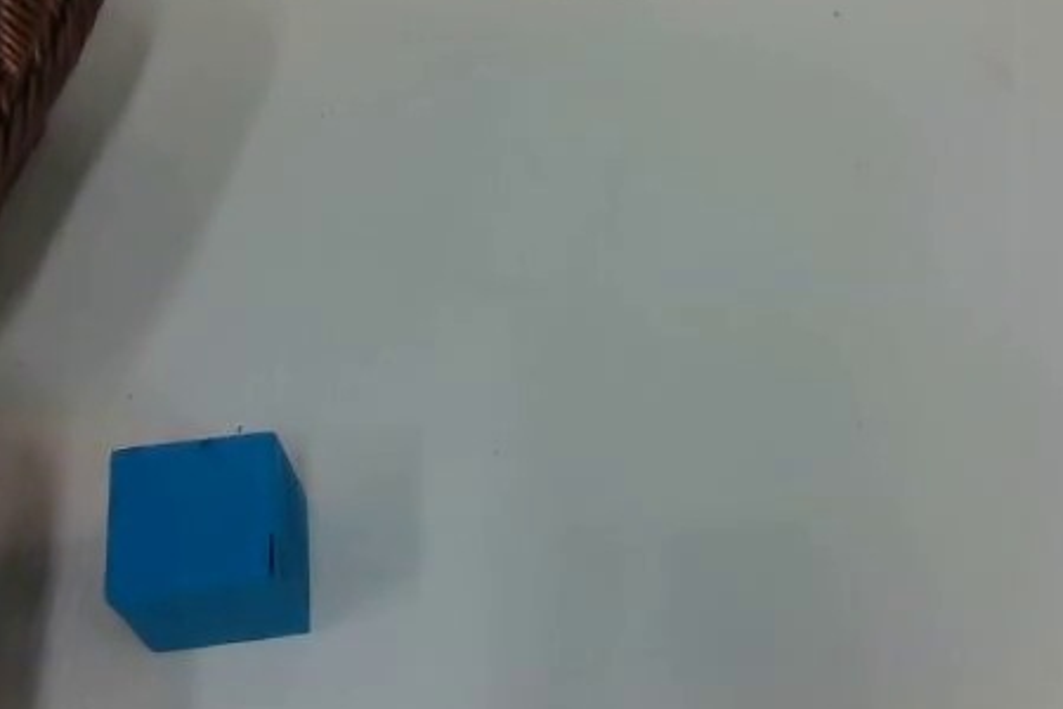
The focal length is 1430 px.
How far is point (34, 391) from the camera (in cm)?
51.6
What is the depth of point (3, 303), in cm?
53.4
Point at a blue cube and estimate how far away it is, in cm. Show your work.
Location: (211, 540)
Edge pixels: (193, 440), (216, 642)
Size in the image = √((216 − 193)² + (642 − 440)²) = 203 px
True size ≈ 6.5 cm
Distance = focal length × true size / size in the image = 1430 × 6.5 / 203 = 45.8 cm
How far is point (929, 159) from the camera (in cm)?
55.7
